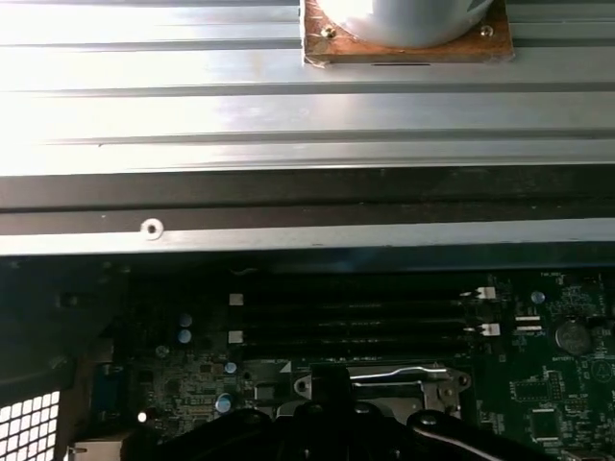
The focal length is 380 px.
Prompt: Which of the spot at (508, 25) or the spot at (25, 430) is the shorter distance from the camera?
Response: I'd say the spot at (25, 430).

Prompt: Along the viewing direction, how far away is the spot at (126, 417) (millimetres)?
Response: Around 213 mm.

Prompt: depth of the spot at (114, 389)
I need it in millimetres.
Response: That's 213 mm.

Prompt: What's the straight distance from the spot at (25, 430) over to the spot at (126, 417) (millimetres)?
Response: Somewhere around 59 mm.

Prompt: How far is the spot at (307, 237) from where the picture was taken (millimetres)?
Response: About 86 mm.

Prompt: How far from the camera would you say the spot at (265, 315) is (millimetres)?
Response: 225 mm, roughly.

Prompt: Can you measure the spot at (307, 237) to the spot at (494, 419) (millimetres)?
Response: They're about 200 mm apart.

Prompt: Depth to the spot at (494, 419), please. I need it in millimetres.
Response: It's roughly 217 mm from the lens.

